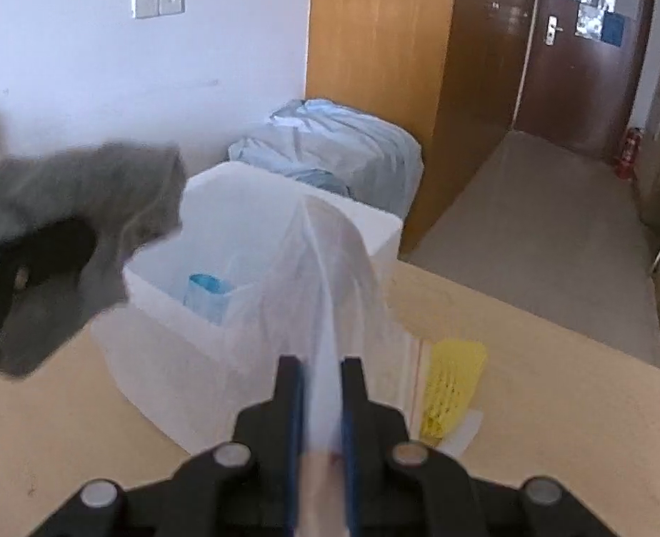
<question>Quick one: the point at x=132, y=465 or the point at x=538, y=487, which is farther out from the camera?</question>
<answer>the point at x=132, y=465</answer>
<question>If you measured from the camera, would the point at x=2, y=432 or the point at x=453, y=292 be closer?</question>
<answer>the point at x=2, y=432</answer>
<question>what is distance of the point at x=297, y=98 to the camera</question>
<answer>1675 millimetres</answer>
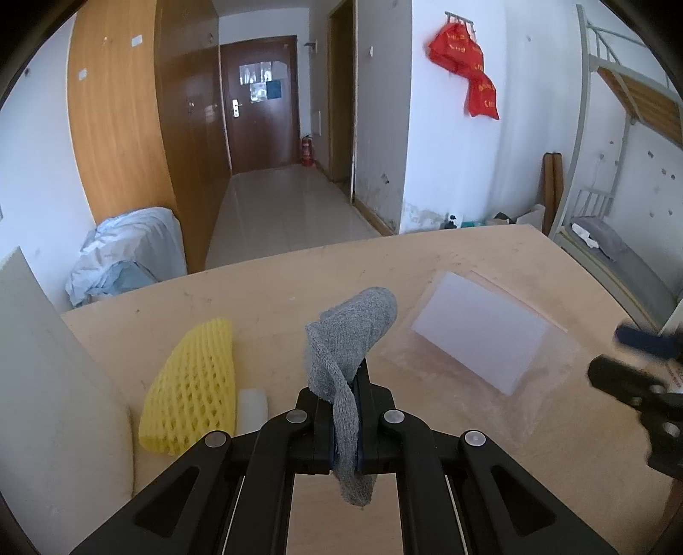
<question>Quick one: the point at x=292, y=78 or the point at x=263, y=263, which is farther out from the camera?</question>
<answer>the point at x=292, y=78</answer>
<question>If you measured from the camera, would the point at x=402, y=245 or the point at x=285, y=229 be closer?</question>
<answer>the point at x=402, y=245</answer>
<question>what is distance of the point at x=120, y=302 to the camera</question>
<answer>244 millimetres</answer>
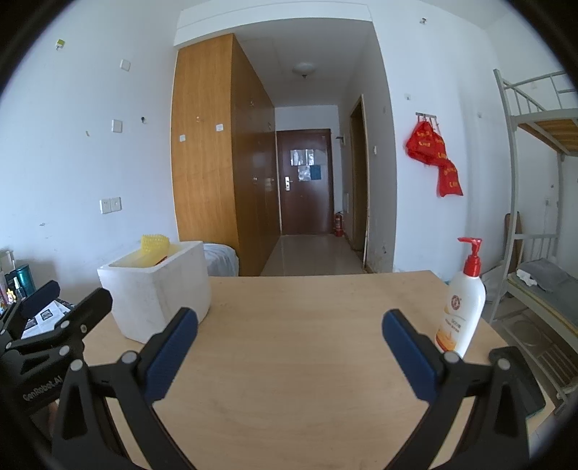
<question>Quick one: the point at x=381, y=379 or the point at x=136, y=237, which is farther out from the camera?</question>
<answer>the point at x=136, y=237</answer>
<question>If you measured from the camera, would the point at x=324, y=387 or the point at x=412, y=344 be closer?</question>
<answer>the point at x=412, y=344</answer>
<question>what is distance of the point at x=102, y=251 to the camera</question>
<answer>926 millimetres</answer>
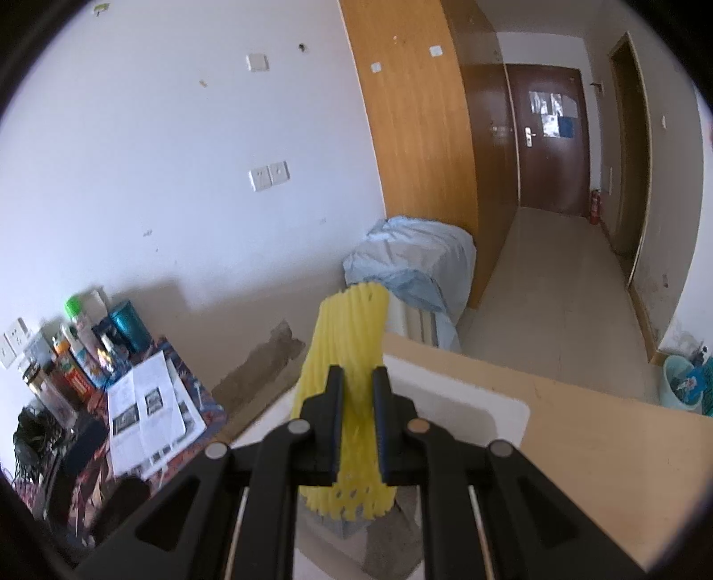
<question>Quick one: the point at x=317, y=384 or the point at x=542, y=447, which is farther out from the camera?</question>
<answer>the point at x=542, y=447</answer>
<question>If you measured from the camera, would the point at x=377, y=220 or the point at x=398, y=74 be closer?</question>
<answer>the point at x=398, y=74</answer>
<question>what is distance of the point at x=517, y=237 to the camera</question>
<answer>2251 millimetres</answer>
